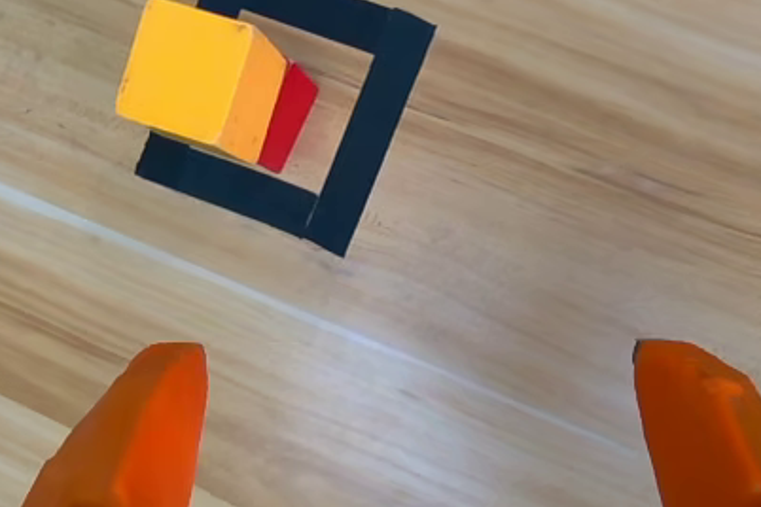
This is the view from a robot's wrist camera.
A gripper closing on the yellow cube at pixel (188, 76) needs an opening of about 5.0 centimetres.
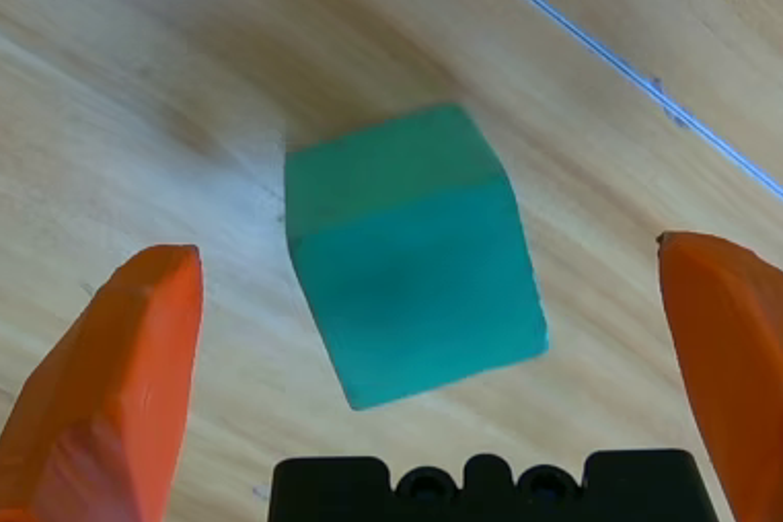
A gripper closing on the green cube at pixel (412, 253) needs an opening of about 4.0 centimetres.
